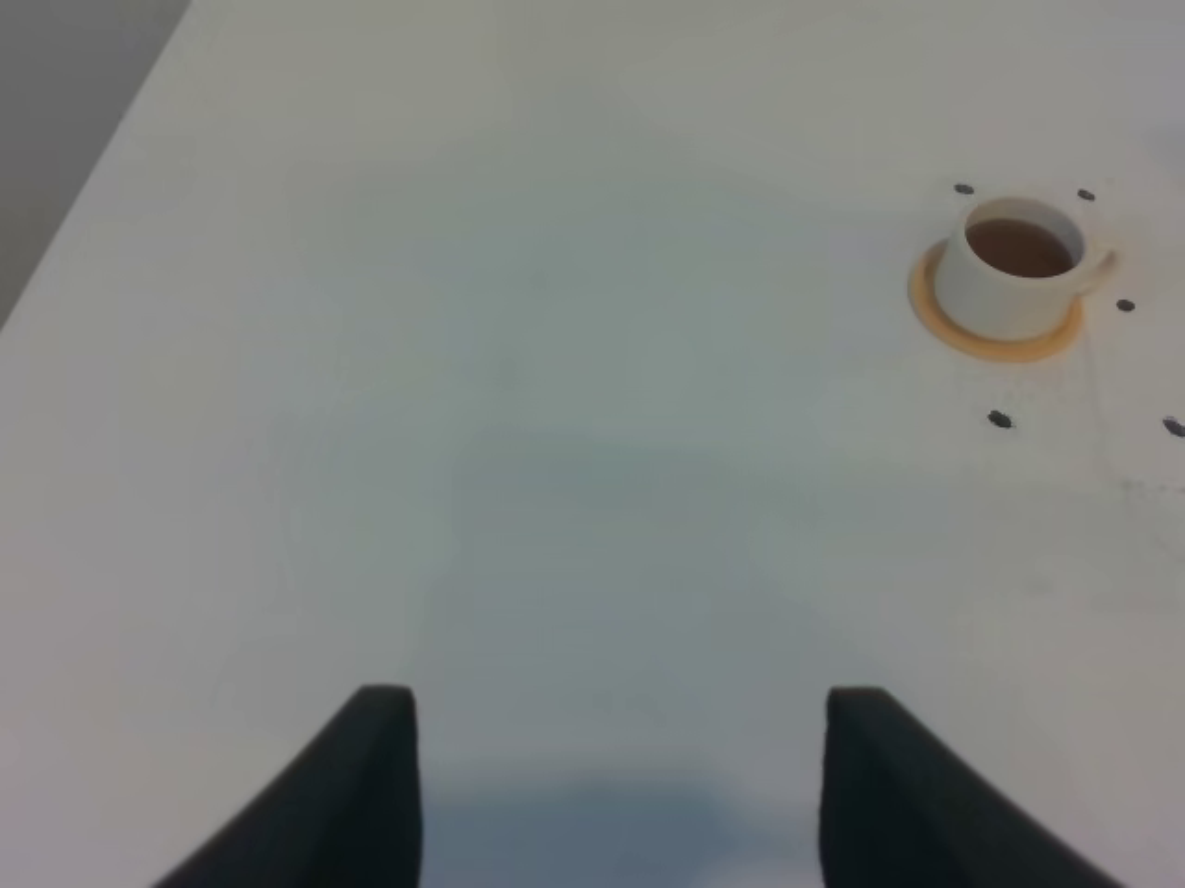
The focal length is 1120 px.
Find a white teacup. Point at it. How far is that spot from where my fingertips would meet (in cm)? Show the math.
Where the fingertips would meet: pixel (633, 724), depth: about 12.4 cm
White teacup: pixel (1006, 306), depth: about 43.1 cm
Forward = object depth - fingertip depth = 43.1 - 12.4 = 30.7 cm
Right of the fingertips: about 15.1 cm
Down from the fingertips: about -8.5 cm
Total distance = sqrt(forward^2 + right^2 + down^2) = sqrt(30.7^2 + 15.1^2 + (-8.5)^2) = 35.3 cm
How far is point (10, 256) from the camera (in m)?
0.515
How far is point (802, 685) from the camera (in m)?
0.351
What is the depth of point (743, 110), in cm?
54.3
